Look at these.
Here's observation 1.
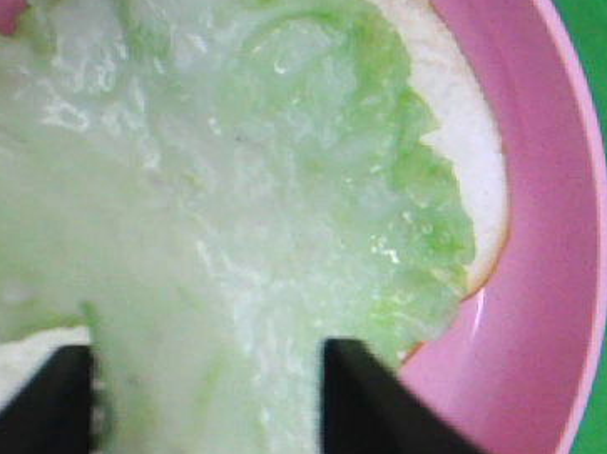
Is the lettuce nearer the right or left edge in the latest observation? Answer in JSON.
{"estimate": "left"}
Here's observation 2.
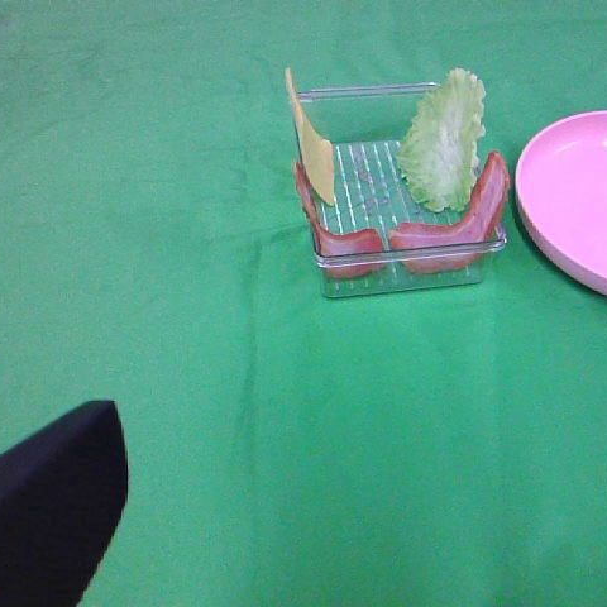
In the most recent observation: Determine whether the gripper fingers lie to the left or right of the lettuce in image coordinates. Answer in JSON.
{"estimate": "left"}
